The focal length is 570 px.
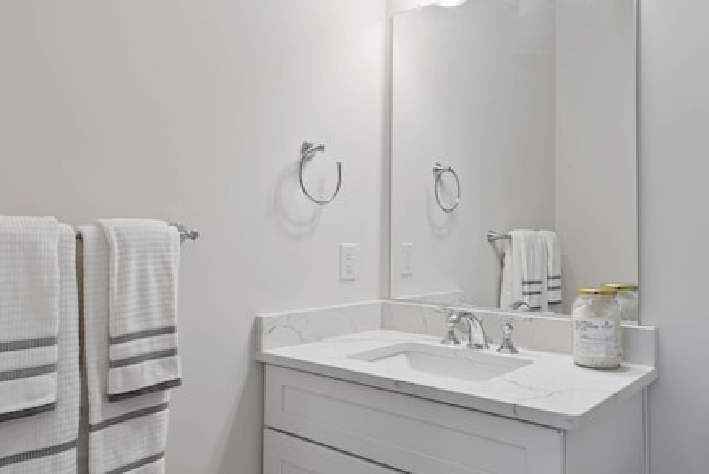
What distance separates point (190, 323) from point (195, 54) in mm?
688

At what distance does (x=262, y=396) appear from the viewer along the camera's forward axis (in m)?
1.62

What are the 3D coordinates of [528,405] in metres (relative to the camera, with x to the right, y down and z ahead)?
(0.34, 0.33, 1.09)

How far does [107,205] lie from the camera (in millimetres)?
1308

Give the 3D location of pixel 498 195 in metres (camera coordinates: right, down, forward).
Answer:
(0.46, -0.13, 1.80)

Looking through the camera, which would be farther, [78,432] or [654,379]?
[654,379]

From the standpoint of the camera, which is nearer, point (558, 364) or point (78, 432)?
point (78, 432)

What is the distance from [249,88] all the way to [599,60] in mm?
976

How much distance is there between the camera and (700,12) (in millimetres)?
1398

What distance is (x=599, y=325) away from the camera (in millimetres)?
1387

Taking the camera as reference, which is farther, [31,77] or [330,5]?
[330,5]

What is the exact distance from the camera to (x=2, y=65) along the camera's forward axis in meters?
1.17

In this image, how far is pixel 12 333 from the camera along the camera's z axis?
1.03 metres

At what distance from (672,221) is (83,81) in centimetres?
144

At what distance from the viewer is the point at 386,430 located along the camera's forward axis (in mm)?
1314

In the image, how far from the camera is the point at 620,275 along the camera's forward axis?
1489 mm

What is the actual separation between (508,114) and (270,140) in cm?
75

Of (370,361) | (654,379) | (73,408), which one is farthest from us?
(370,361)

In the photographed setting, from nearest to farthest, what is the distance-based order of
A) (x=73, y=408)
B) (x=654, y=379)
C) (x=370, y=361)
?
(x=73, y=408) → (x=654, y=379) → (x=370, y=361)

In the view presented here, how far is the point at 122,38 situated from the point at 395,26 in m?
1.01

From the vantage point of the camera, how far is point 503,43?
71.1 inches

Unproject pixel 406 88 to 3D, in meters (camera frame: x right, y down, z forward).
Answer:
(0.18, -0.52, 2.00)

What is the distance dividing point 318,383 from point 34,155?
0.83 metres
